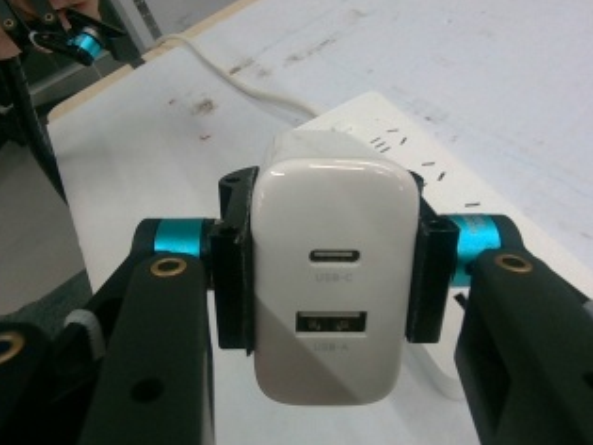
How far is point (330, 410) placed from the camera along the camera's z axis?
0.214m

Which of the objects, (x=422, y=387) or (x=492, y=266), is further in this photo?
(x=422, y=387)

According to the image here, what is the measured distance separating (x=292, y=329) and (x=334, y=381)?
0.017 m

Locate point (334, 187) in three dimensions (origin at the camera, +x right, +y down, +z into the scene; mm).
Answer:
(8, -7, 85)

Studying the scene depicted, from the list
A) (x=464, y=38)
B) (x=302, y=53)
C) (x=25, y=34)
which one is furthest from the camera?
(x=302, y=53)

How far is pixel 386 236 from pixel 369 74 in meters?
0.340

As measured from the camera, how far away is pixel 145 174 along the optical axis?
0.390 m

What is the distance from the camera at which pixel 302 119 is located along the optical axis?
0.376 metres

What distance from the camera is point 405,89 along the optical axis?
1.187ft

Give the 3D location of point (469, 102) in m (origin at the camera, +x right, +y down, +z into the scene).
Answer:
(0.138, -0.095, 0.330)

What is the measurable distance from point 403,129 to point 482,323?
0.232 m

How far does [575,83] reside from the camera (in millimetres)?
312

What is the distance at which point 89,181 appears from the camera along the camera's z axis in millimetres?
408

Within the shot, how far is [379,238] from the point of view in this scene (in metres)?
0.088

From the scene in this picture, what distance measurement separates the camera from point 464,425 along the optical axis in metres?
0.194

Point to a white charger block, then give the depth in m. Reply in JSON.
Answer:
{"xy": [328, 280], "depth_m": 0.090}

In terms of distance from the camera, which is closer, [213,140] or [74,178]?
[213,140]

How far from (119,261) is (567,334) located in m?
0.322
